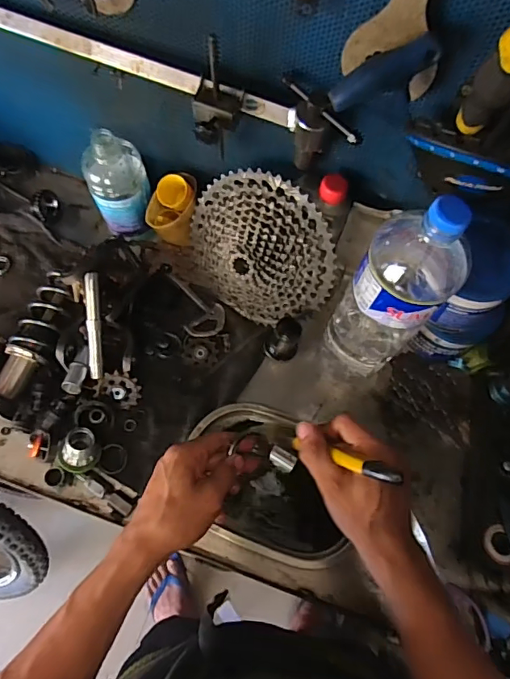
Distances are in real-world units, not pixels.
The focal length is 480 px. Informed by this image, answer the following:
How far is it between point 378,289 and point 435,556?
1.109 feet

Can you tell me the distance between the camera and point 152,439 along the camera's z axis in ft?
1.916

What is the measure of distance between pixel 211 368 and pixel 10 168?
1.423 ft

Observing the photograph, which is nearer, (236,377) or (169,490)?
(169,490)

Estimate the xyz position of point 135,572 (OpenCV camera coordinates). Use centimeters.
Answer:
(-9.6, 18.6, 38.2)

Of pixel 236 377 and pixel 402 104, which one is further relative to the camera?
pixel 236 377

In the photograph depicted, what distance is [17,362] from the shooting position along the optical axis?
580mm

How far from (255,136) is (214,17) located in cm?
13.2

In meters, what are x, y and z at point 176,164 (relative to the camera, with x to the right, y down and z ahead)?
(-0.101, -0.225, 0.615)

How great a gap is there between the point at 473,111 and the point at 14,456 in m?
0.593

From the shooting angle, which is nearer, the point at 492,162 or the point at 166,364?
the point at 492,162

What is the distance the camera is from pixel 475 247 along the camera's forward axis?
1.572ft

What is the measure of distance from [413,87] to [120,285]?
15.91 inches

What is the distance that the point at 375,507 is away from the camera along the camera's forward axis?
0.405 meters

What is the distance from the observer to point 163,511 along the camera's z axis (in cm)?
40.2

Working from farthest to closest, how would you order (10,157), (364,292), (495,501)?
(10,157)
(495,501)
(364,292)

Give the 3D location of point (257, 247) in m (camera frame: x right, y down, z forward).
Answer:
(0.003, -0.106, 0.555)

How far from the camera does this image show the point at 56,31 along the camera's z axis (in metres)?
0.470

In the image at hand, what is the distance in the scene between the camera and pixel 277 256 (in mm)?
557

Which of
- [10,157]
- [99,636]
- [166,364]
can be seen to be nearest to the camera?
[99,636]

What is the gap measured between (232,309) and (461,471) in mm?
358

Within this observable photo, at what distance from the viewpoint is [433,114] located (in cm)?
43.3

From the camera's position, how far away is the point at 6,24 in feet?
1.555
